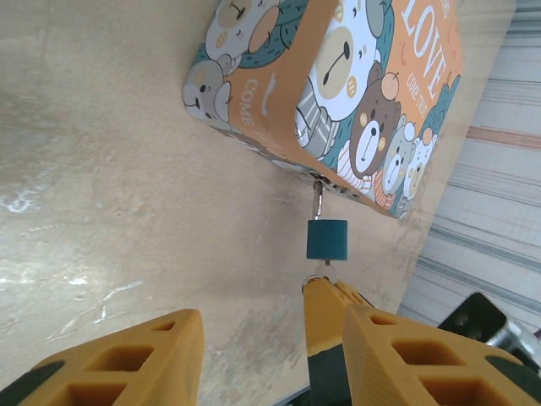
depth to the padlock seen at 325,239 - 19.7 centimetres
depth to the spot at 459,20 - 42.0 centimetres
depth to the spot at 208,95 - 14.9 centimetres
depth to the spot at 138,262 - 17.3 centimetres
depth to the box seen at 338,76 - 12.7 centimetres
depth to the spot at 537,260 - 60.6 centimetres
